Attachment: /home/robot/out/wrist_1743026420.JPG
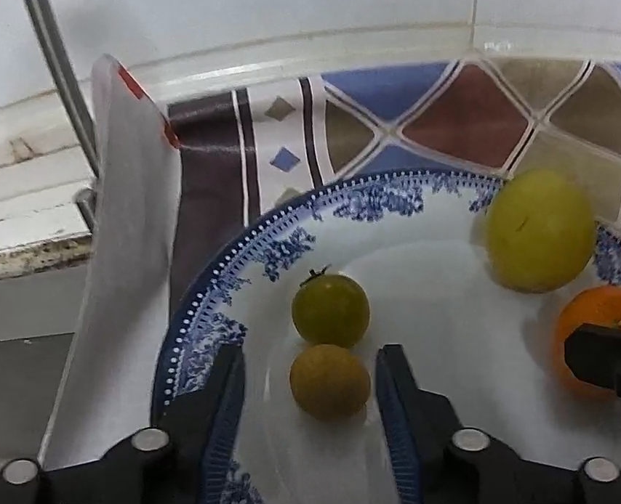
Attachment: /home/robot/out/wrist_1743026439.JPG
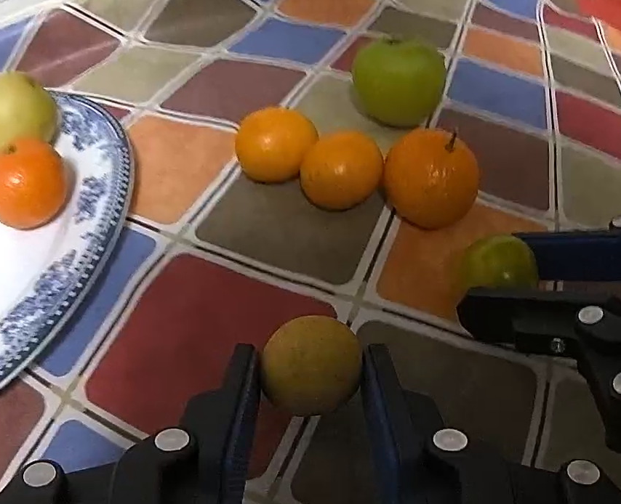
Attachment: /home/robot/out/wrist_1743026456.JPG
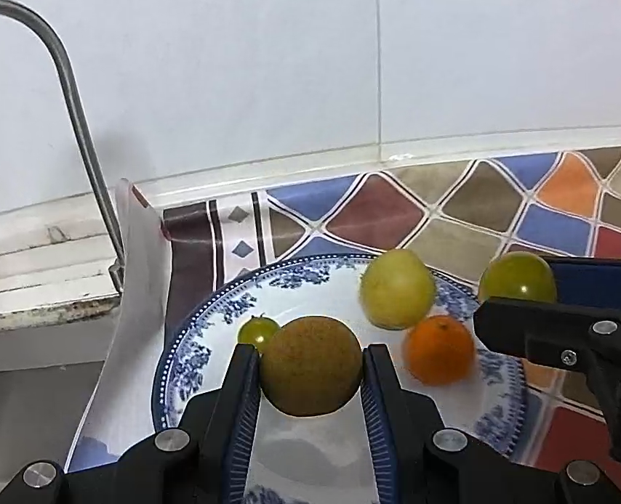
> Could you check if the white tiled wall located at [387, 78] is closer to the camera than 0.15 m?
No
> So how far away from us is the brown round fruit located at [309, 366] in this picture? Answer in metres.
0.107 m
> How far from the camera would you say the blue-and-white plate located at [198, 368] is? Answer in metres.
0.265 m
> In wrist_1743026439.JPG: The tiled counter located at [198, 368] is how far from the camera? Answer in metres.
0.142 m
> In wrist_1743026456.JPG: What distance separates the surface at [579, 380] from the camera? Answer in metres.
0.239 m
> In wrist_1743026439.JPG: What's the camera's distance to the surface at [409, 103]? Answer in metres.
0.209 m
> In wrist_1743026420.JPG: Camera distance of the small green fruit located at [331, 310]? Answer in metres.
0.157 m
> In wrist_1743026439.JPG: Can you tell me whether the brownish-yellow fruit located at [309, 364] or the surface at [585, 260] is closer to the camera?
The brownish-yellow fruit located at [309, 364]
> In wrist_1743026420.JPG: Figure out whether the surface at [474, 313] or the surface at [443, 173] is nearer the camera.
The surface at [474, 313]
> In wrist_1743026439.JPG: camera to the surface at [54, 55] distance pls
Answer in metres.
0.270 m
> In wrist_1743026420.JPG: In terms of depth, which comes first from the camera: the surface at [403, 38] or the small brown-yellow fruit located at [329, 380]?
The small brown-yellow fruit located at [329, 380]
